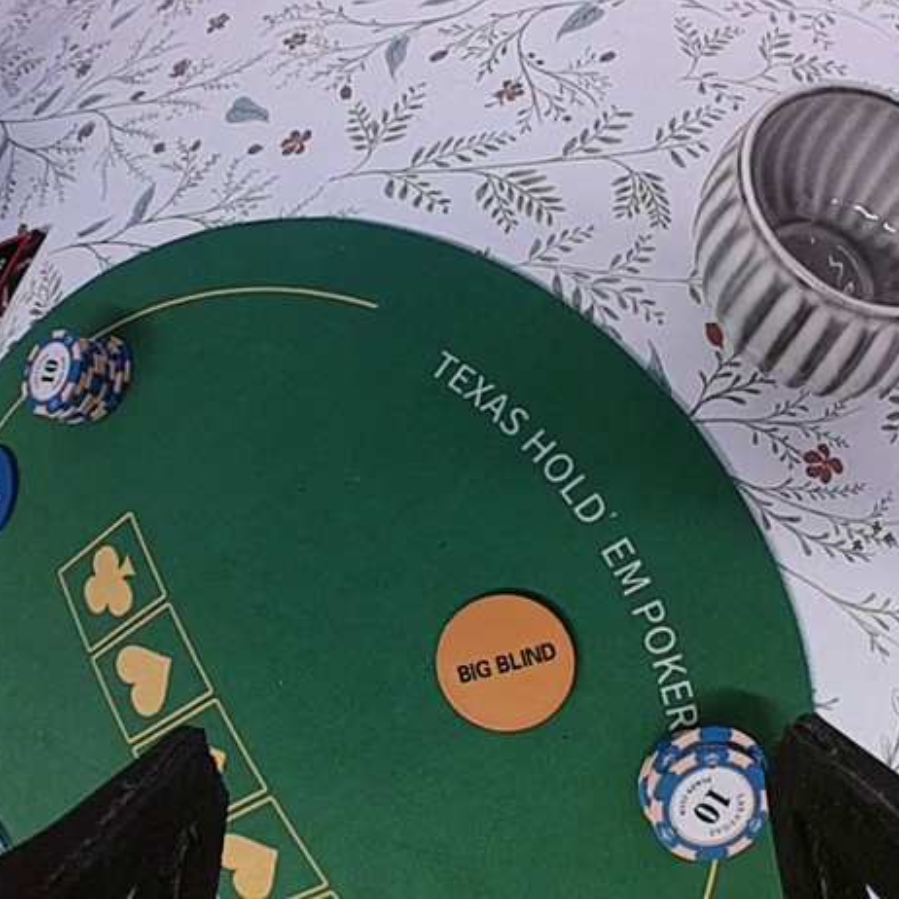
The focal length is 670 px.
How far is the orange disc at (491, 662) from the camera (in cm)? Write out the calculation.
Physical span ≈ 4.8 cm
Opposite edges: (436, 662), (575, 662)
Span in the image = 575 − 436 = 139 px
Distance from the camera = focal length × physical span ÷ span in the image = 670 × 4.8 ÷ 139 = 23.1 cm
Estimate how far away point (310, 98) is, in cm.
30.5
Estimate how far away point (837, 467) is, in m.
0.220
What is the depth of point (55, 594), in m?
0.262
